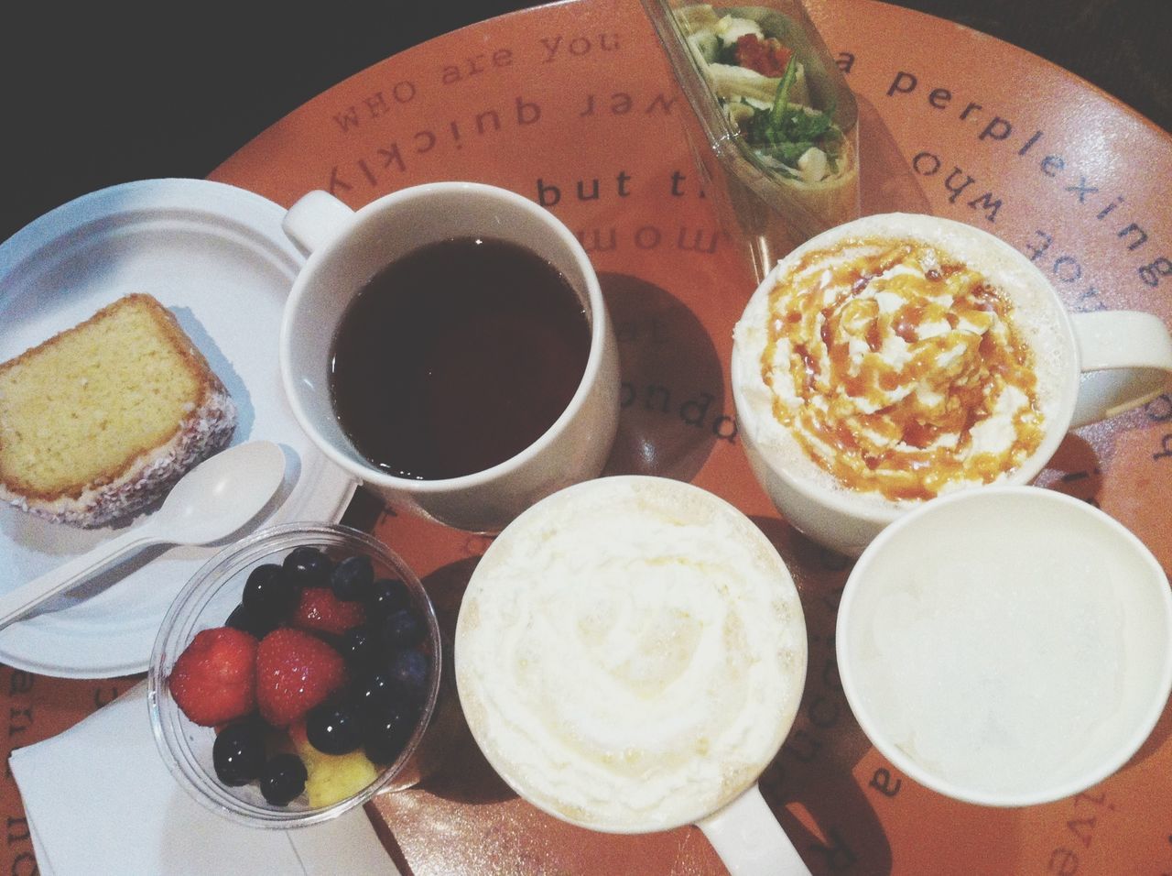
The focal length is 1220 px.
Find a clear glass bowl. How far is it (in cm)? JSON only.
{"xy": [214, 612], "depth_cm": 40.2}
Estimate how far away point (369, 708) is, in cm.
35.8
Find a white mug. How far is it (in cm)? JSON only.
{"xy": [379, 247], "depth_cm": 37.9}
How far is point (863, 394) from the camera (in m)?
0.346
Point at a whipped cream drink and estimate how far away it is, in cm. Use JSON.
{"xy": [632, 652], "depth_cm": 33.6}
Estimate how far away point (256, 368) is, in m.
0.438
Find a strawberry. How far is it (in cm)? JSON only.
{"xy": [216, 677], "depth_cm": 36.1}
